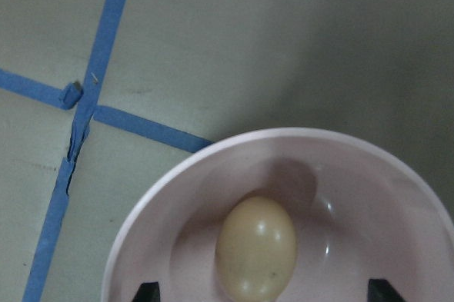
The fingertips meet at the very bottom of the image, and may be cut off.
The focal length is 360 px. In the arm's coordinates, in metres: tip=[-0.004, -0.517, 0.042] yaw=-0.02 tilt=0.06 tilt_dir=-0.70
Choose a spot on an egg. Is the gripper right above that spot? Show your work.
Egg: pixel (256, 250)
Spot straight below the gripper: (258, 280)
Offset right in the image ≈ -0.001 m
Offset up in the image ≈ 0.015 m
Image right, in the arm's axes = (cos(yaw), sin(yaw)) = (cos(-0.02), sin(-0.02)) = (1.000, -0.020)
Image up, in the arm's axes = (-sin(yaw), cos(yaw)) = (0.020, 1.000)
Move = offset right × image right + offset up × image up = -0.001 × (1.000, -0.020) + 0.015 × (0.020, 1.000) = (-0.001, 0.015) m
New position = tip + move = (-0.004, -0.517) + (-0.001, 0.015) = (-0.005, -0.502) m
Distance to move = √((-0.001)² + 0.015²) = 0.015 m
Lined up (within 0.02 m)? 0.015 < 0.02, so yes
